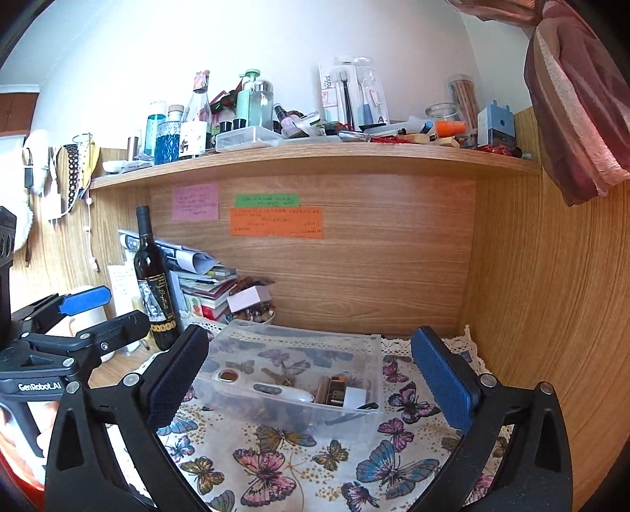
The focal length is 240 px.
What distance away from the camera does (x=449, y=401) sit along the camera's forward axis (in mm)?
66

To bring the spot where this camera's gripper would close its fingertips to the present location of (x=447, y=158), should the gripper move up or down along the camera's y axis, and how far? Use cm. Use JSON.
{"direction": "up", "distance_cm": 14.5}

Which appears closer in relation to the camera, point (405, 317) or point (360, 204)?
point (360, 204)

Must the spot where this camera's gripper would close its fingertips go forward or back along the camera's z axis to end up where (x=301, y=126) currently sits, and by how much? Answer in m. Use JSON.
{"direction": "forward", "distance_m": 0.096}

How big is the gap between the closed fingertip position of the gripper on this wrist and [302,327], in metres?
0.427

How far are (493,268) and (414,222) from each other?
0.590ft

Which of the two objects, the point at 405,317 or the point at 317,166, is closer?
the point at 317,166

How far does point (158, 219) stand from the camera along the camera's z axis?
554mm

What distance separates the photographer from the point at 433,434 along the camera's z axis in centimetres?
22.8

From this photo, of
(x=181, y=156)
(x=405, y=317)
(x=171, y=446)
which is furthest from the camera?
(x=405, y=317)

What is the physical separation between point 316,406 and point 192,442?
0.575 feet

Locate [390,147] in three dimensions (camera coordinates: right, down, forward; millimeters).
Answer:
(83, -117, 221)

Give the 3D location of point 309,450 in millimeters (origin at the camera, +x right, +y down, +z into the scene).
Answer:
(0, 231, 231)

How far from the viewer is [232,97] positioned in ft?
1.234

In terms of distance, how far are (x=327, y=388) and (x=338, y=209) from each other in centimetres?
32.2

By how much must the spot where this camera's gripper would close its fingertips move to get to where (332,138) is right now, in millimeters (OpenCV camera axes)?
(24, -171, 112)

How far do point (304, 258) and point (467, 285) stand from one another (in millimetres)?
352

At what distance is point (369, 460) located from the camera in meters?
0.210

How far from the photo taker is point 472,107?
0.287 metres

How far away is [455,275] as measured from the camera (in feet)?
1.442

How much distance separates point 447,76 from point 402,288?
0.477m

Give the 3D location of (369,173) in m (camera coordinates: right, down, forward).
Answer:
(0.110, -0.163, 0.421)

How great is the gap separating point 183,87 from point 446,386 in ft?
2.326

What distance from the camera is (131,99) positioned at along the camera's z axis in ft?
1.528

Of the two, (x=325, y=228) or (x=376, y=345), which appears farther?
(x=325, y=228)

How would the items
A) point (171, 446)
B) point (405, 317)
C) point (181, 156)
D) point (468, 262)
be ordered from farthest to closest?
point (405, 317) > point (468, 262) > point (181, 156) > point (171, 446)

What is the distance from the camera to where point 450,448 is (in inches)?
7.45
